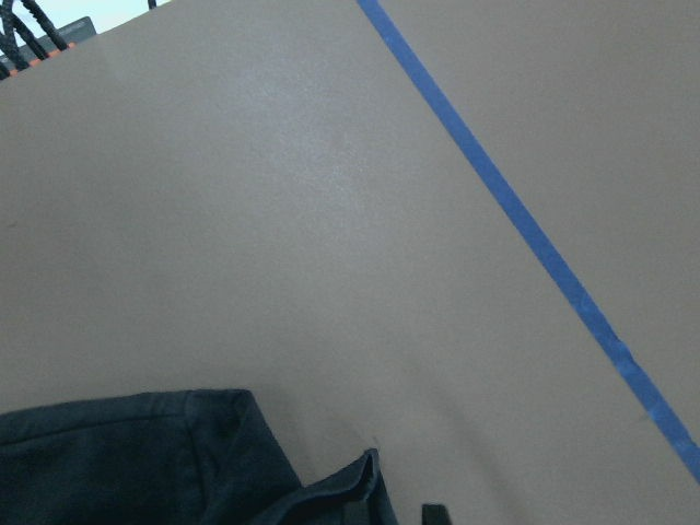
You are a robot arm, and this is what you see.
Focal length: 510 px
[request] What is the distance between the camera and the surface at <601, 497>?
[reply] 20.9 cm
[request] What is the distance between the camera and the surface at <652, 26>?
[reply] 27.5 cm
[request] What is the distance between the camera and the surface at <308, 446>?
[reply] 21.6 cm
